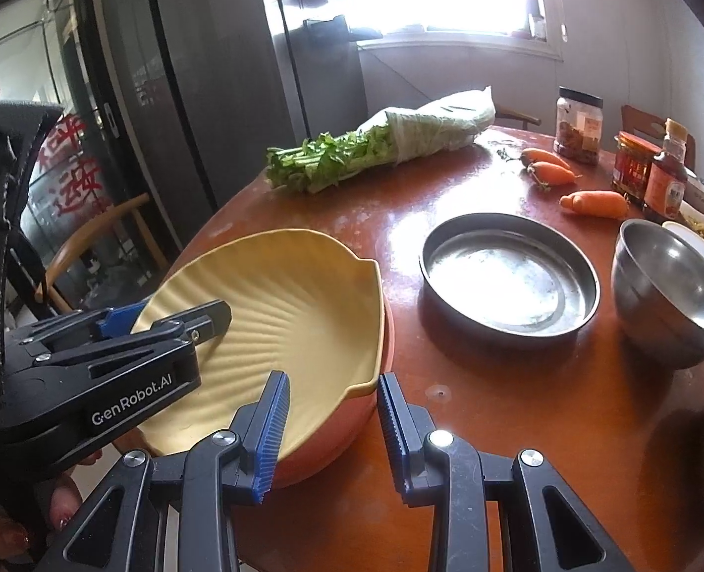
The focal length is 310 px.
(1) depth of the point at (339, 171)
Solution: It's 33.9cm away.
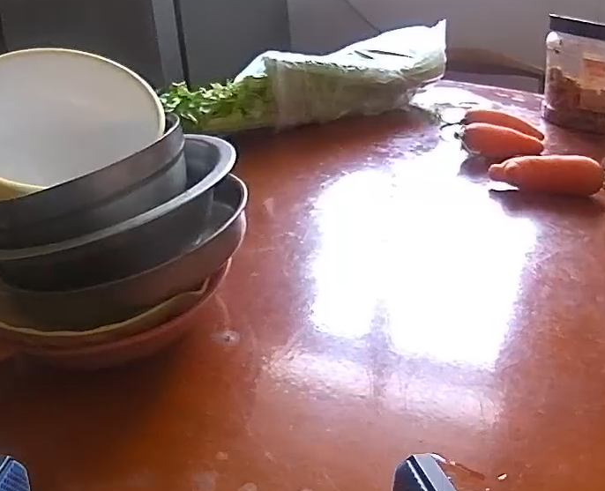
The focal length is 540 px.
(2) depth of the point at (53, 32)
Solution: It's 106.8cm away.
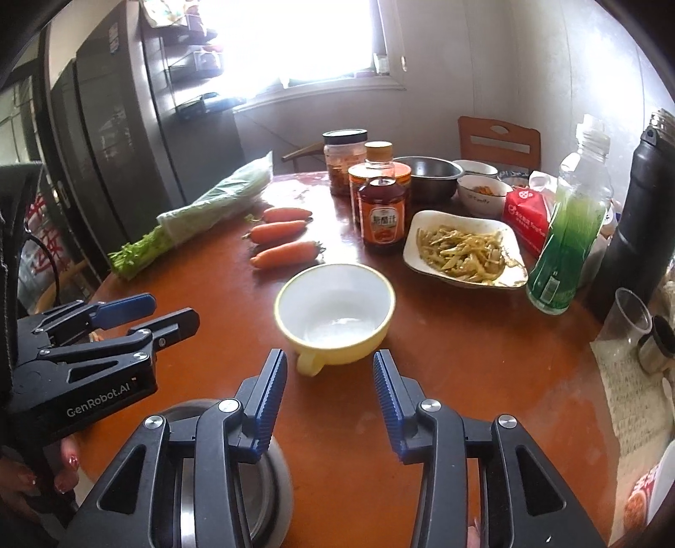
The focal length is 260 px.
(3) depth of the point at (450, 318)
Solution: It's 26.8cm away.
